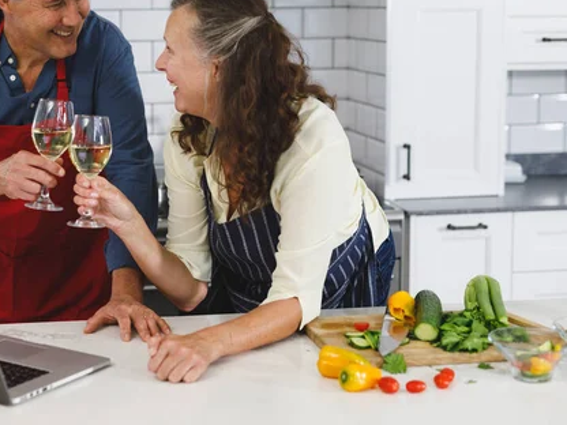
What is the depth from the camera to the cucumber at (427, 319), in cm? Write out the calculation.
Edges: (428, 289), (427, 341)
True size parallel to the image plane ~ 9.9 cm
Apparent size = sqrt((428 - 427)**2 + (341 - 289)**2) = 52 px
Focal length ~ 1100 px
Depth = focal length * true size / apparent size = 1100 * 9.9 / 52 = 209.4 cm
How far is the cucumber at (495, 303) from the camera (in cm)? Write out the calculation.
Edges: (491, 276), (503, 323)
True size parallel to the image plane ~ 9.3 cm
Apparent size = sqrt((503 - 491)**2 + (323 - 276)**2) = 49 px
Depth = focal length * true size / apparent size = 1100 * 9.3 / 49 = 208.8 cm
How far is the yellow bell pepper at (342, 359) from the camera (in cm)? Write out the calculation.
Edges: (318, 354), (370, 364)
True size parallel to the image plane ~ 9.1 cm
Apparent size = sqrt((370 - 318)**2 + (364 - 354)**2) = 53 px
Depth = focal length * true size / apparent size = 1100 * 9.1 / 53 = 188.9 cm
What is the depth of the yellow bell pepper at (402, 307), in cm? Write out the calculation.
Edges: (400, 290), (400, 320)
True size parallel to the image plane ~ 5.9 cm
Apparent size = 320 - 290 = 30 px
Depth = focal length * true size / apparent size = 1100 * 5.9 / 30 = 216.3 cm
